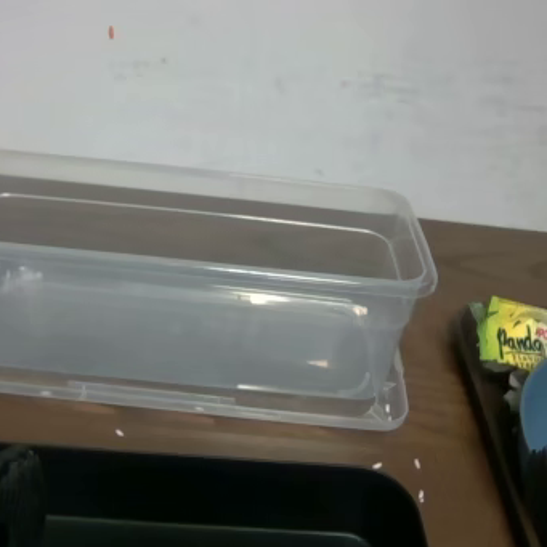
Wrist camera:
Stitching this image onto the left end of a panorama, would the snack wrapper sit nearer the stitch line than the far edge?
yes
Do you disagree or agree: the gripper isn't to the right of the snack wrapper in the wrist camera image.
agree
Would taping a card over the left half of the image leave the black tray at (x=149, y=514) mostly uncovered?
no
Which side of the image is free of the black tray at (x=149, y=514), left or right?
right
